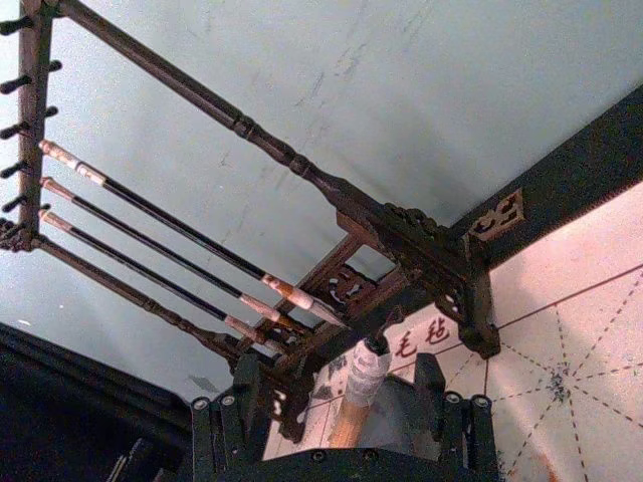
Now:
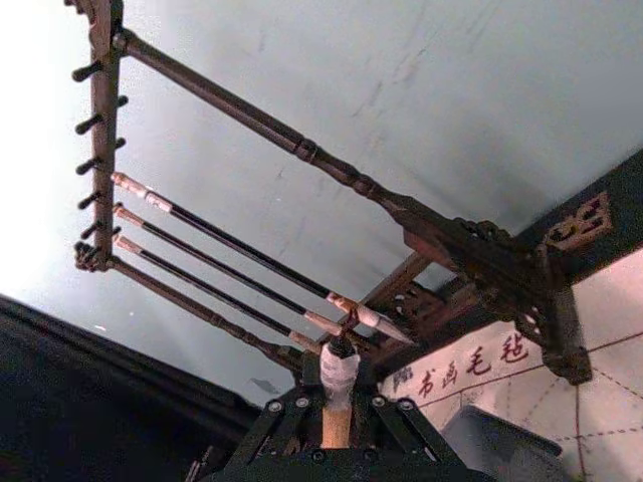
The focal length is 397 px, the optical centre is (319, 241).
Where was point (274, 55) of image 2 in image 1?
[220, 38]
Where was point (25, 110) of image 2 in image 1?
out of view
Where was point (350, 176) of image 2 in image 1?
[286, 154]
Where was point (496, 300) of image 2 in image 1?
[420, 280]
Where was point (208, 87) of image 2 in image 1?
[147, 56]
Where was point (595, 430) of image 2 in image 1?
[499, 395]
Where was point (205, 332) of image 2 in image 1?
[141, 327]
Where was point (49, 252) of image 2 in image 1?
out of view
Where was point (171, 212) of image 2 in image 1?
[104, 185]
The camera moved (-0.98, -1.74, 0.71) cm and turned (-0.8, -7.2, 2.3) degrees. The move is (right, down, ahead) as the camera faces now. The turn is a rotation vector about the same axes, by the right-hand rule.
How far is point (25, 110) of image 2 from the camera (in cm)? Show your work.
Match in image 1: out of view, so can't triangulate
Depth ≈ 45.1 cm
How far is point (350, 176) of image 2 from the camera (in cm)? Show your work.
Match in image 1: (286, 154)
Lens distortion: small
Corrected for the turn = (286, 154) rotated by (0.8, 7.2, -2.3) degrees = (332, 149)
Disparity in y = 149 − 176 = -27 px
Pixels from centre = 149 − 241 = -92 px
Depth = (focal length × move down − pixels from centre × move ahead) / disparity = (397 × (-1.74) − (-92) × 0.71) / (-27) = (-690.78 − (-65.32)) / (-27) = -625.46 / (-27) = 23.2 cm
